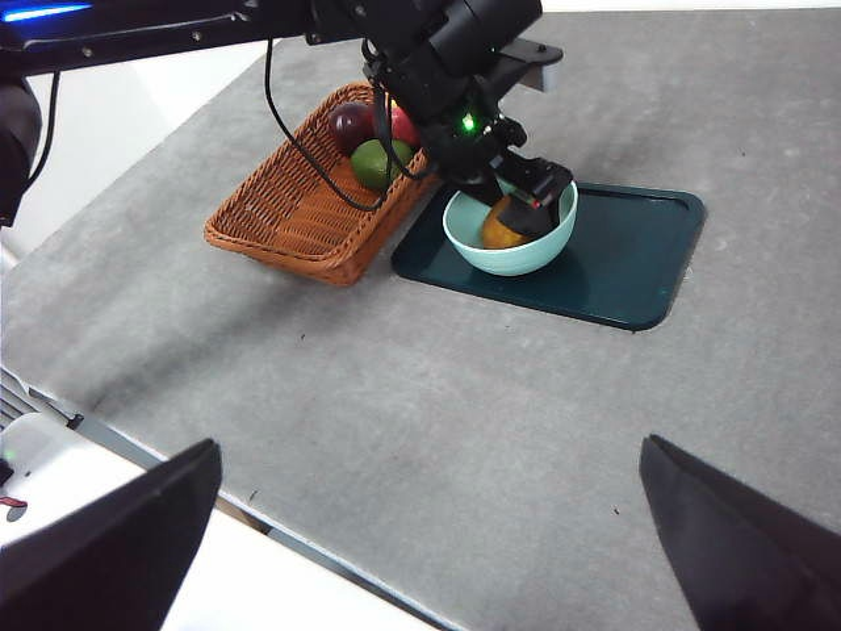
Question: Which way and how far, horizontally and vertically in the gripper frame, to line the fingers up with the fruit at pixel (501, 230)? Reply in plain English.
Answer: The in-plane displacement from the gripper axis to the fruit at pixel (501, 230) amounts to 6.2 centimeters to the right and 4.8 centimeters down.

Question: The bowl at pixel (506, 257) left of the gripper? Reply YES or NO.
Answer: NO

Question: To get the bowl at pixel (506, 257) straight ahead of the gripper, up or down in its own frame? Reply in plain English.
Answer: In the gripper's own frame, the vertical direction toward the bowl at pixel (506, 257) is down.

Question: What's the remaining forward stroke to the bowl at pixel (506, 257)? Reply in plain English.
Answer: Along the tool axis, the bowl at pixel (506, 257) sits beyond the tool tip by 37.5 centimeters.

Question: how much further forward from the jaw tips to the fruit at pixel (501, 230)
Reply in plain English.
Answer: Only counting the approach direction, the fruit at pixel (501, 230) is forward of the fingertip plane by 40.9 centimeters.

